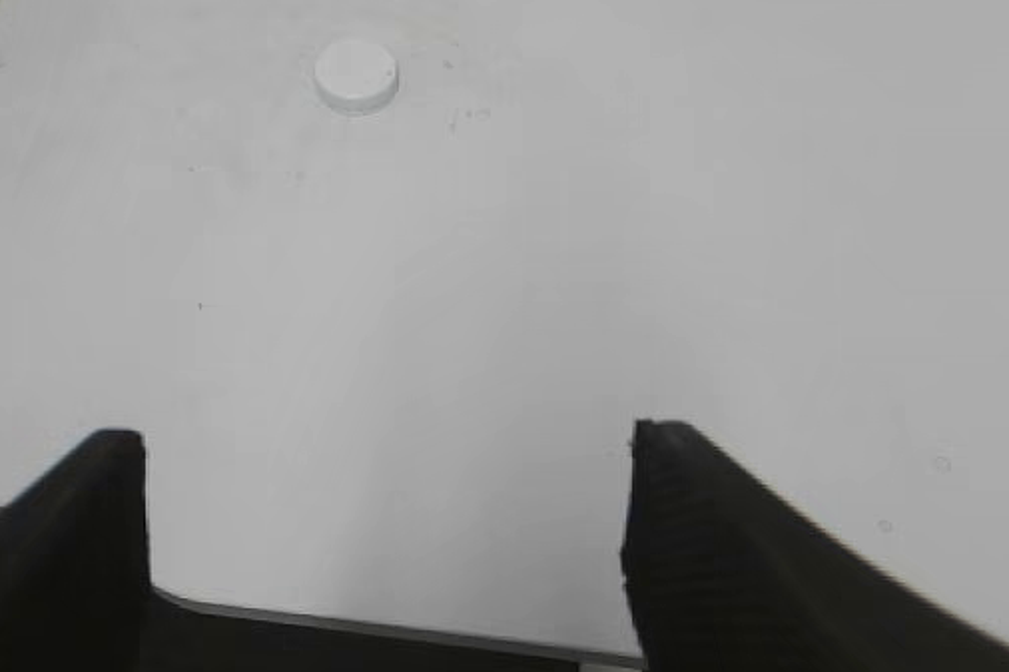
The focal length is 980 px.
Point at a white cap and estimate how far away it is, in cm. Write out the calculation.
Pixel: (357, 72)
Opposite edges: (316, 77), (397, 77)
Apparent size = 397 − 316 = 81 px
Physical size ≈ 3.8 cm
Distance = focal length × physical size / apparent size = 980 × 3.8 / 81 = 46.0 cm
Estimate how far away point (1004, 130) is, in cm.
45.2
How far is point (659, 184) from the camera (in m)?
0.436
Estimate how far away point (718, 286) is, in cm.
40.8
